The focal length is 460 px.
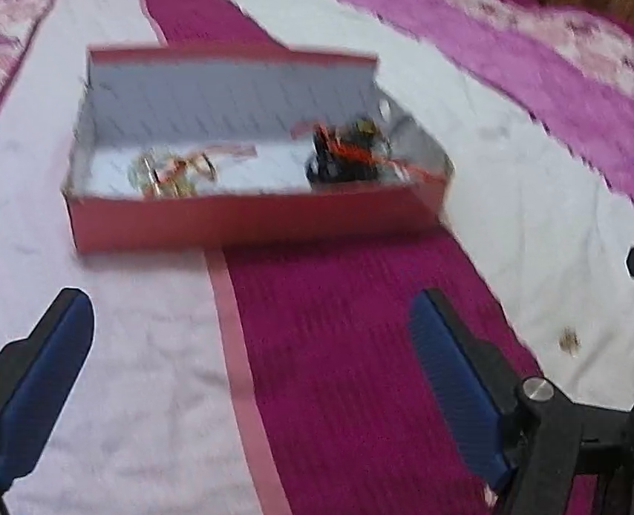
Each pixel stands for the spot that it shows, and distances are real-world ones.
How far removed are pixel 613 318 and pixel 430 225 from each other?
0.564ft

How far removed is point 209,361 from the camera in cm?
23.4

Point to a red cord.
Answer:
(172,174)

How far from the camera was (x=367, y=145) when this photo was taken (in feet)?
1.155

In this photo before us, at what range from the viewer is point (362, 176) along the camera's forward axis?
1.190ft

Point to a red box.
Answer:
[254,217]

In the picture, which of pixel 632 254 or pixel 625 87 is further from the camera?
pixel 625 87

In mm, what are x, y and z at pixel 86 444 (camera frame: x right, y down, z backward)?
(-103, 94, -184)

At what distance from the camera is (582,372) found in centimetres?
26.8

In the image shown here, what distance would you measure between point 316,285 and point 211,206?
0.080 meters

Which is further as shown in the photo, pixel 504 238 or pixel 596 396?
pixel 504 238

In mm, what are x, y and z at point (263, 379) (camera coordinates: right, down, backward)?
(-26, 65, -234)

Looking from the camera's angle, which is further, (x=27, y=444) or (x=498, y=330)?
(x=498, y=330)

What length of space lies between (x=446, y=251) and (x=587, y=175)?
0.883 ft

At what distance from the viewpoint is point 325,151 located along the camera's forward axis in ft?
1.140

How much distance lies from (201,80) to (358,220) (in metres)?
0.189

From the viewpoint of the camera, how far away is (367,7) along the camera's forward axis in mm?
900

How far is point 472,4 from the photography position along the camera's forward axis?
115.7cm

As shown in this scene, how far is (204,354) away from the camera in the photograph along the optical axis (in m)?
0.236

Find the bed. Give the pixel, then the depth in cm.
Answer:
(142, 410), 20.5 cm
